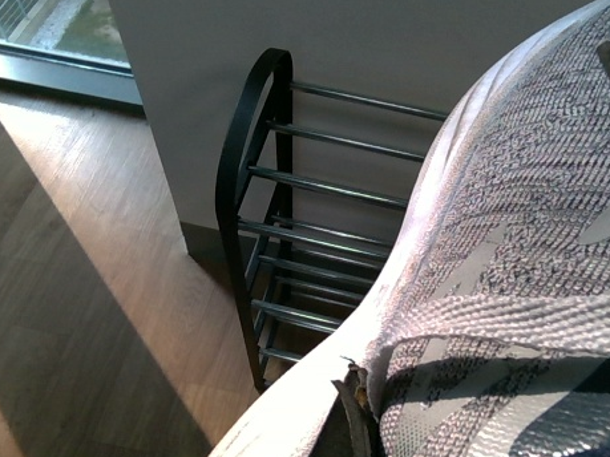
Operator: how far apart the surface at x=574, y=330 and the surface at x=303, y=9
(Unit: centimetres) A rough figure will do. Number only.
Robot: 44
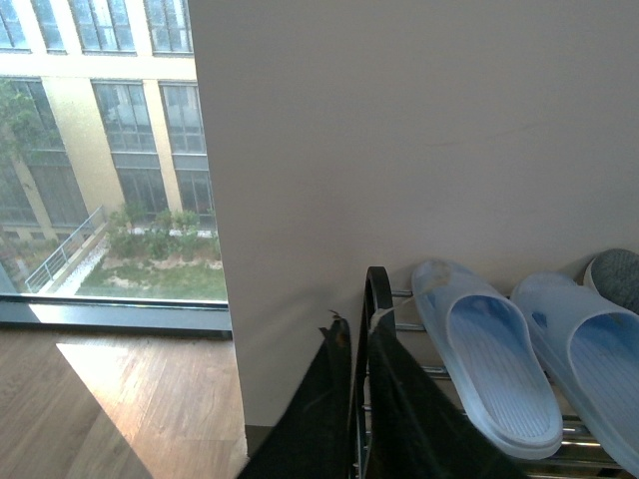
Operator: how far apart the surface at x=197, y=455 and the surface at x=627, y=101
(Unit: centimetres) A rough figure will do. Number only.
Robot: 94
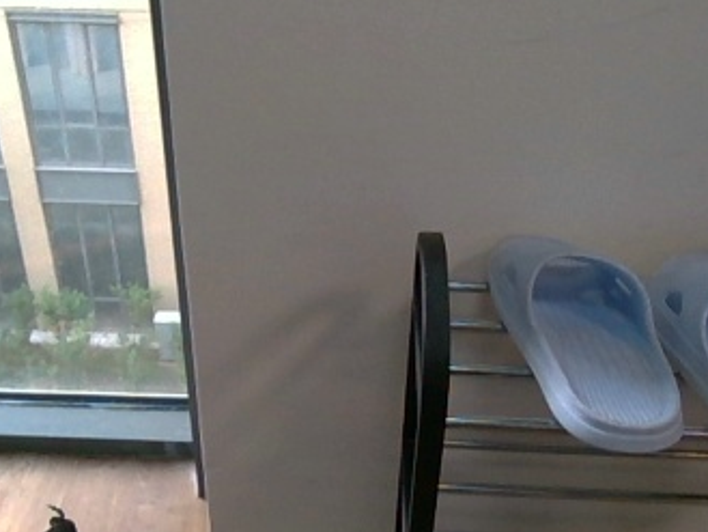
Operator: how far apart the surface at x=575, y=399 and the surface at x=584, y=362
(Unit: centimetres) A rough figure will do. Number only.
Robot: 3
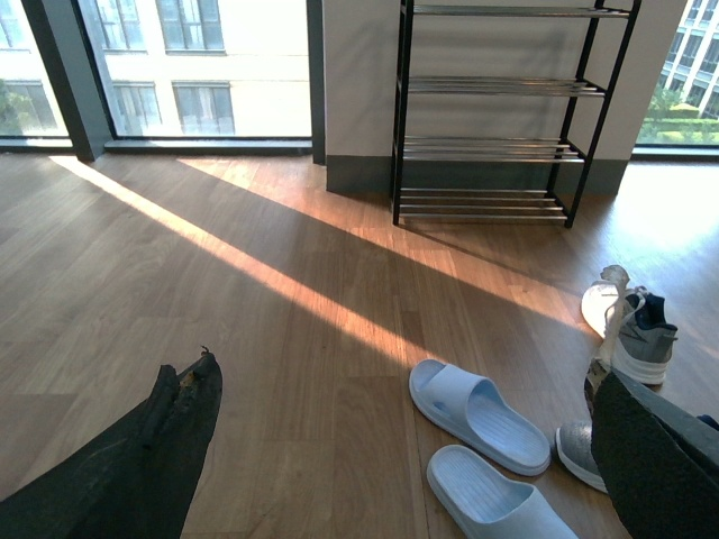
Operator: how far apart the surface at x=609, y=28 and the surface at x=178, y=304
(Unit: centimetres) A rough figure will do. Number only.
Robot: 127
